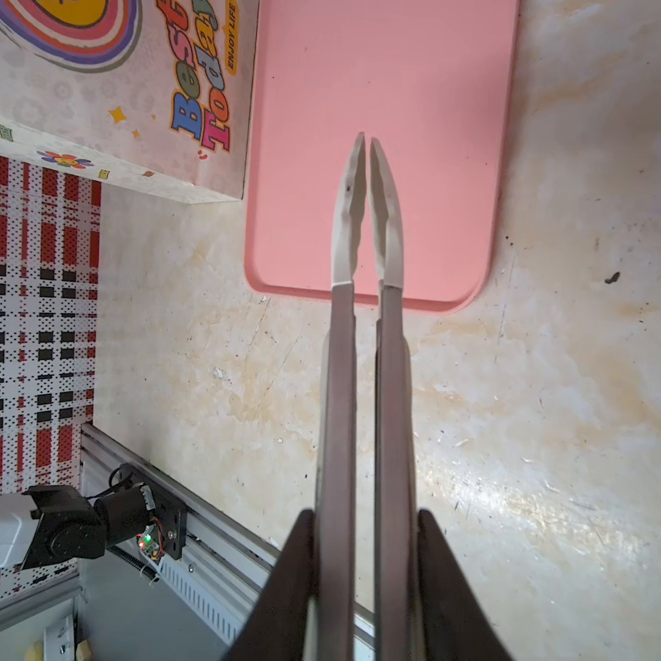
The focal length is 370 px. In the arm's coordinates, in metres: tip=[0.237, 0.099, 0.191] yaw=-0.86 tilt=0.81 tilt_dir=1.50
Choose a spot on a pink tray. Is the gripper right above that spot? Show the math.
Pink tray: pixel (399, 70)
Going straight down, the gripper lands at: (522, 421)
Error right in the image ≈ -0.080 m
Error up in the image ≈ 0.254 m
Image right, in the arm's axes = (cos(yaw), sin(yaw)) = (cos(-0.86), sin(-0.86)) = (0.652, -0.758)
Image up, in the arm's axes = (-sin(yaw), cos(yaw)) = (0.758, 0.652)
Move = error right × image right + error up × image up = -0.080 × (0.652, -0.758) + 0.254 × (0.758, 0.652) = (0.140, 0.226) m
New position = tip + move = (0.237, 0.099) + (0.140, 0.226) = (0.377, 0.325) m
Distance to move = √(0.140² + 0.226²) = 0.266 m
Lined up (within 0.02 m)? 0.266 ≥ 0.02, so no
